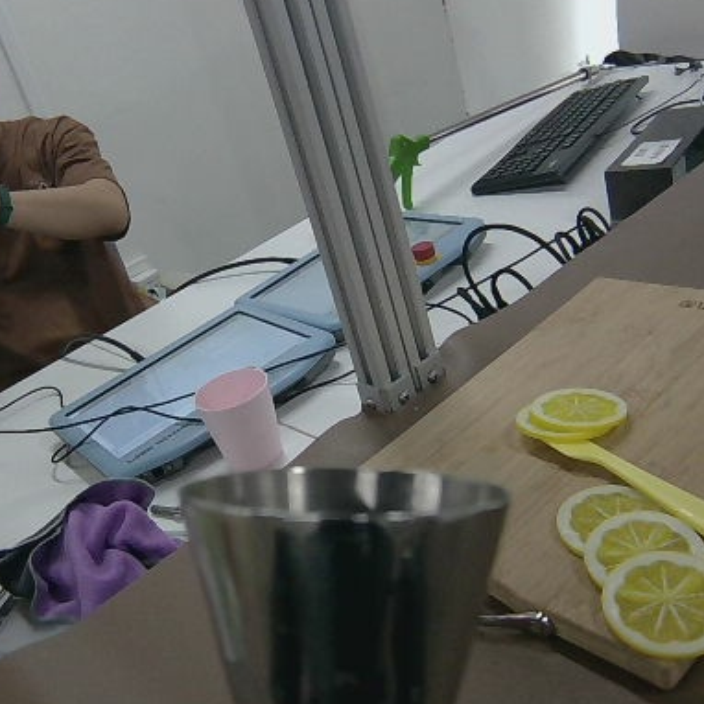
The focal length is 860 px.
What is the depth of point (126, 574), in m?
0.652
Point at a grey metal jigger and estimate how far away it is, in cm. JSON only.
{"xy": [345, 575], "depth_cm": 11.8}
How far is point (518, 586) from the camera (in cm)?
44.3
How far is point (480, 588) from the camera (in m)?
0.127
